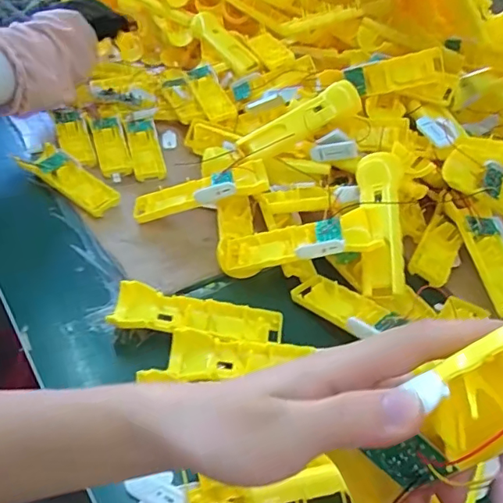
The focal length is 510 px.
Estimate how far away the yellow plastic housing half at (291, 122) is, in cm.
64.5
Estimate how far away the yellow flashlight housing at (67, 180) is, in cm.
66.0
